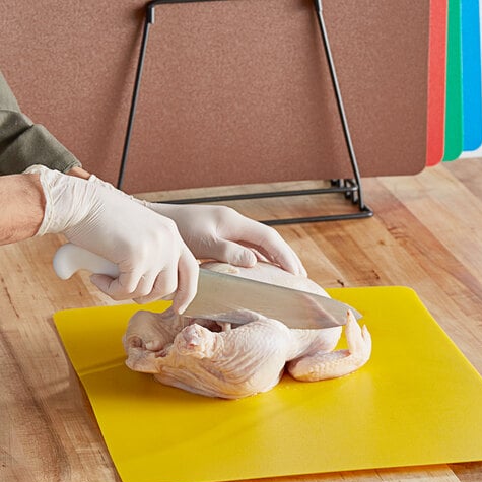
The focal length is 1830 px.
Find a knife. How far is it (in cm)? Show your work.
Location: (226, 295)
Edges: (53, 259), (360, 317)
Size in pixels = sqrt((360 - 53)**2 + (317 - 259)**2) = 312 px
Actual size ~ 37.4 cm
Distance from the camera = focal length * actual size / size in pixels = 1830 * 37.4 / 312 = 219.4 cm
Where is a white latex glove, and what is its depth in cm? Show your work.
Location: (120, 238)
Edges: (28, 169), (193, 295)
Size in pixels = sqrt((193 - 28)**2 + (295 - 169)**2) = 208 px
Actual size ~ 23.4 cm
Distance from the camera = focal length * actual size / size in pixels = 1830 * 23.4 / 208 = 205.9 cm
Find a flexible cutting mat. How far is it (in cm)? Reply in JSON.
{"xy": [294, 413], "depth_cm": 213.5}
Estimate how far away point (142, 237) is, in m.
2.062
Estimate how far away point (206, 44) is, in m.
2.584
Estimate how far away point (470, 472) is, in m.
2.040
